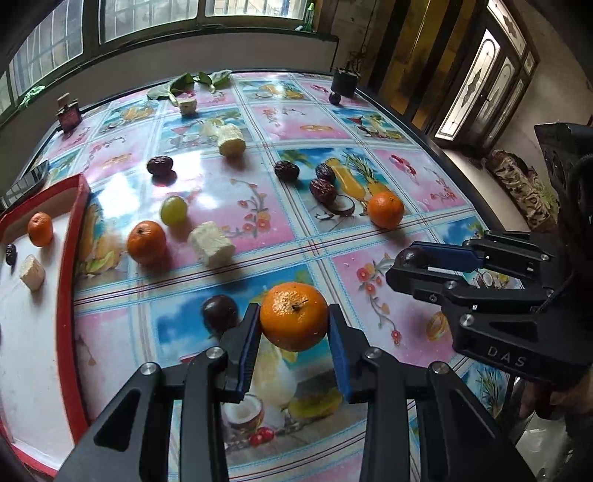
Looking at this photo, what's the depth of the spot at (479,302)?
82 mm
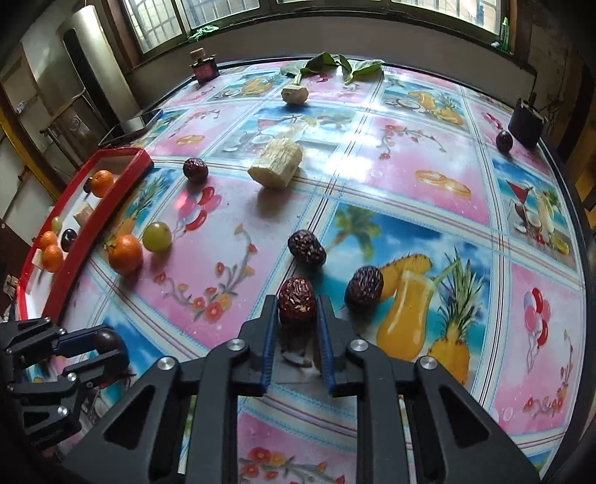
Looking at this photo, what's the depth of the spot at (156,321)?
134 mm
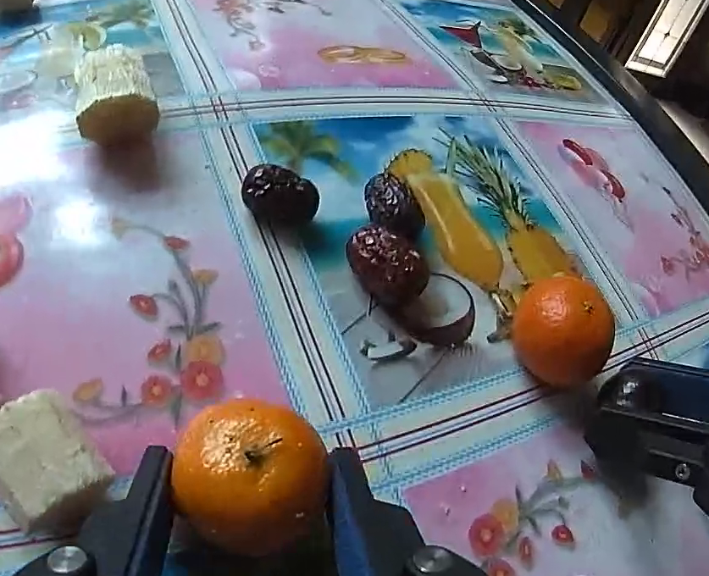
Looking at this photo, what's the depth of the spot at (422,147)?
226 mm
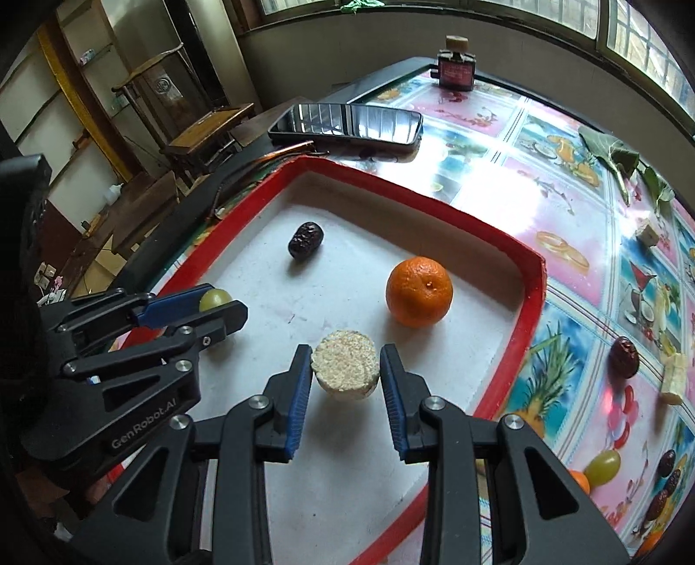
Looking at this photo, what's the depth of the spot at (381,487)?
109 mm
